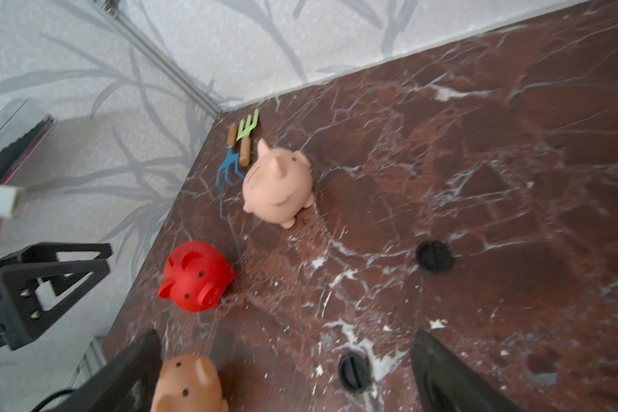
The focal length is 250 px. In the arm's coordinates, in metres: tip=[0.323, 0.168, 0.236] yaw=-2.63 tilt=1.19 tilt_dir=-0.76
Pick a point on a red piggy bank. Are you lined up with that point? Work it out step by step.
Red piggy bank: at (199, 275)
Spot straight below the gripper: (424, 372)
Offset right in the picture ≈ -0.274 m
Offset up in the picture ≈ 0.123 m
Picture right, in the arm's axes = (cos(yaw), sin(yaw)) = (cos(-2.63), sin(-2.63)) = (-0.872, -0.490)
Picture up, in the arm's axes = (-sin(yaw), cos(yaw)) = (0.490, -0.872)
Move = offset right × picture right + offset up × picture up = -0.274 × (-0.872, -0.490) + 0.123 × (0.490, -0.872) = (0.299, 0.027) m
Goal = tip + move = (0.323, 0.168) + (0.299, 0.027) = (0.622, 0.195) m
Distance to move = √(0.299² + 0.027²) = 0.300 m
Lined up (within 0.02 m)? 0.300 ≥ 0.02, so no
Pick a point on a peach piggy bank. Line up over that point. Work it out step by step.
Peach piggy bank: at (277, 185)
Spot straight below the gripper: (424, 372)
Offset right in the picture ≈ -0.117 m
Offset up in the picture ≈ 0.215 m
Picture right, in the arm's axes = (cos(yaw), sin(yaw)) = (cos(-2.63), sin(-2.63)) = (-0.872, -0.490)
Picture up, in the arm's axes = (-sin(yaw), cos(yaw)) = (0.490, -0.872)
Move = offset right × picture right + offset up × picture up = -0.117 × (-0.872, -0.490) + 0.215 × (0.490, -0.872) = (0.207, -0.130) m
Goal = tip + move = (0.323, 0.168) + (0.207, -0.130) = (0.530, 0.038) m
Distance to move = √(0.207² + (-0.130)²) = 0.244 m
Lined up before moving (within 0.02 m)? 0.244 ≥ 0.02, so no
